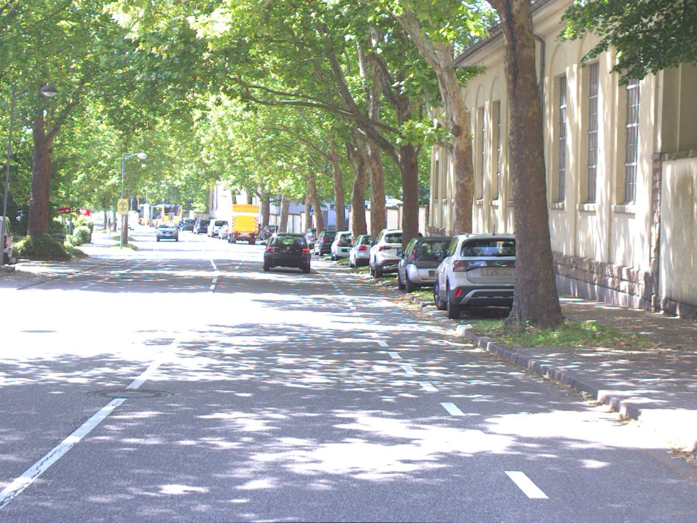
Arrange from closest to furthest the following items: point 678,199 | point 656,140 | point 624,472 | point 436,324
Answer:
point 624,472 < point 436,324 < point 678,199 < point 656,140

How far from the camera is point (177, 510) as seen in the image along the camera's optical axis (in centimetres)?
814

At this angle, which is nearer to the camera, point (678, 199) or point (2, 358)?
point (2, 358)

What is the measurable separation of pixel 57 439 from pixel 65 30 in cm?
3191

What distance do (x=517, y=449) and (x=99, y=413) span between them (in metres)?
3.60

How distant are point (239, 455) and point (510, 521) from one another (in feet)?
8.99

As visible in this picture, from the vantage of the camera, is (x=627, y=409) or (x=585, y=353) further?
(x=585, y=353)

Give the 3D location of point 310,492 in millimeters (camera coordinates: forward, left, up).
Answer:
(8766, 221, -1347)

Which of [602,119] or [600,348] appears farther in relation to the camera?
[602,119]

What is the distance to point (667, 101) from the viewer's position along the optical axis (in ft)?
93.7

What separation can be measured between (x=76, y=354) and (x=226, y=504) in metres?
9.99

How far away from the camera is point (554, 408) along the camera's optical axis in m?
13.3

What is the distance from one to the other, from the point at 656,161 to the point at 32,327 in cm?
1304

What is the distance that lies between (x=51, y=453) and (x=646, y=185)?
74.4 feet

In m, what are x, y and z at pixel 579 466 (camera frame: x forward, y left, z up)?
(10.01, -1.55, -1.36)

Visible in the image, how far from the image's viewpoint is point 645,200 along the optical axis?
102ft

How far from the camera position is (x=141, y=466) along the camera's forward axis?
378 inches

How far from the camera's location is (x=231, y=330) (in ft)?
74.5

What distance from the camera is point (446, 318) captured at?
2710cm

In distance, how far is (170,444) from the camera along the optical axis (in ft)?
34.6

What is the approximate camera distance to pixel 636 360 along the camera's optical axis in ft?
56.3

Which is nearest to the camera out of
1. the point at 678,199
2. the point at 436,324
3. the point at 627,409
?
the point at 627,409

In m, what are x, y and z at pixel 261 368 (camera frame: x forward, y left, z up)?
(16.65, 0.97, -1.19)
